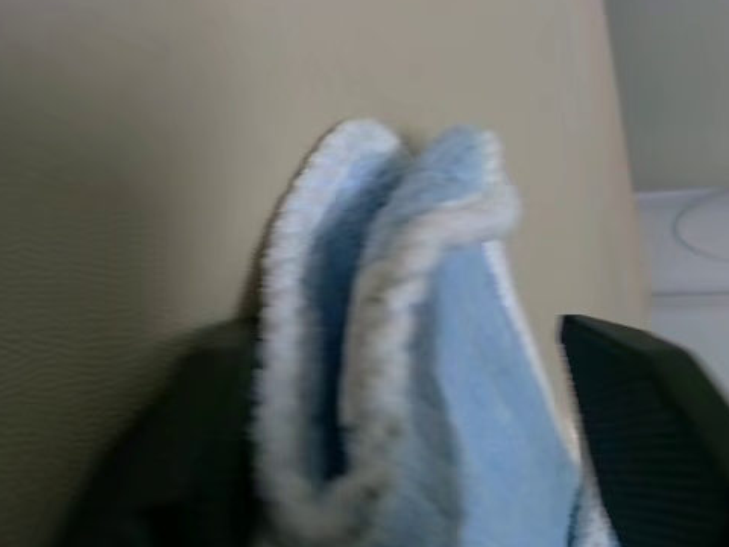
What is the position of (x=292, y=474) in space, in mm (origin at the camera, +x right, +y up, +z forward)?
(-9, -25, 74)

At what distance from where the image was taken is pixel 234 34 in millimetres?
91

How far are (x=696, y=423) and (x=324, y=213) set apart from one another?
0.199 ft

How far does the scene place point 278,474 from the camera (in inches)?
2.93

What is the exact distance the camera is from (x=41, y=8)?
66 millimetres

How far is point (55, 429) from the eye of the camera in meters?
0.065

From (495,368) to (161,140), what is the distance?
0.395 feet

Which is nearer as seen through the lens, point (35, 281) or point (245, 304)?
point (35, 281)

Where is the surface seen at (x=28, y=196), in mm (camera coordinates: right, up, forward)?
(-36, 8, 63)

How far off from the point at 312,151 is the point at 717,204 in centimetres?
94.0

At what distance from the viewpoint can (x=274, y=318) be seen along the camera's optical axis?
0.086 metres

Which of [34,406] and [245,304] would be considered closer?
[34,406]

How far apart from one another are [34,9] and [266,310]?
47mm

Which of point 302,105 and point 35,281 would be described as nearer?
point 35,281

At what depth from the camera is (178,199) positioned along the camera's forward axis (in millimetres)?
80

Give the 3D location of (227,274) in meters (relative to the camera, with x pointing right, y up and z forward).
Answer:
(-0.019, 0.000, 0.085)

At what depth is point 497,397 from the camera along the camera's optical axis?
170 mm

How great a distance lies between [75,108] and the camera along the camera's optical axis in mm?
68

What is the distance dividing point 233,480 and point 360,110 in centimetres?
8.0

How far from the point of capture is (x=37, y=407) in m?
0.063
